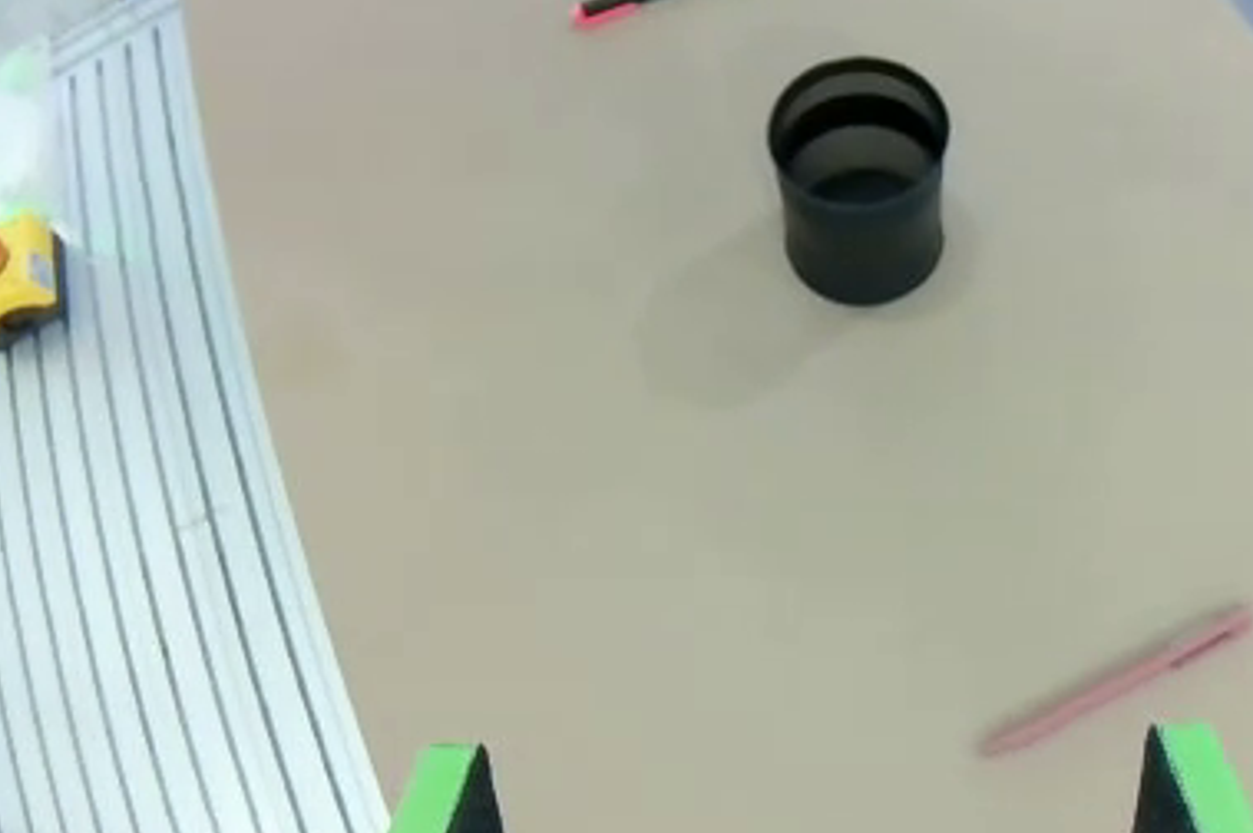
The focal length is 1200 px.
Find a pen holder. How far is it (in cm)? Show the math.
Position in the image: (854, 127)
Endpoints: (857, 61), (857, 302)
Size in pixels = 302 - 61 = 241 px
True size ≈ 11.9 cm
Distance from the camera = focal length * true size / size in pixels = 1200 * 11.9 / 241 = 59.3 cm
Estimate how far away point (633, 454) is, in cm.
58.7
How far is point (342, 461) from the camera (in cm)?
59.8
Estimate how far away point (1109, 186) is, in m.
0.619
